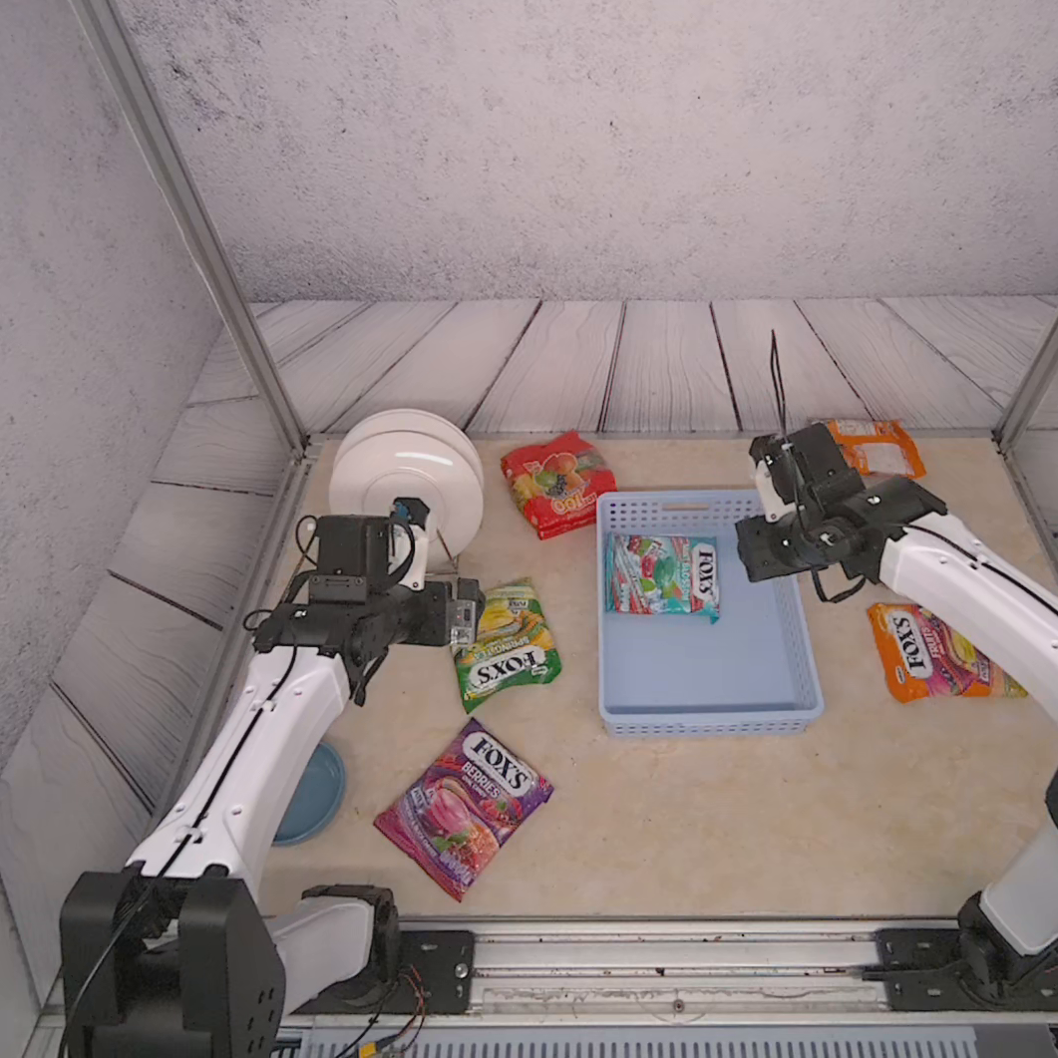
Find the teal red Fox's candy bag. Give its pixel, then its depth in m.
(656, 577), 1.033 m
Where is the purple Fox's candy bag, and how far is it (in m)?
(449, 821), 0.824 m
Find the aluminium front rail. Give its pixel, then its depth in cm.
(637, 976), 75.8 cm
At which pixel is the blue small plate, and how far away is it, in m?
(320, 783), 0.865 m
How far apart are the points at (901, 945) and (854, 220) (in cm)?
84.3
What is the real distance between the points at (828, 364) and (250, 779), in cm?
96.4
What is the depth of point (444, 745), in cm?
89.3
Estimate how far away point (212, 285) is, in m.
1.016
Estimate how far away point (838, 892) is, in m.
0.804
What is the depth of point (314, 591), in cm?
63.7
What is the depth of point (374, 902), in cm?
65.1
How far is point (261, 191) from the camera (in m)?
0.956
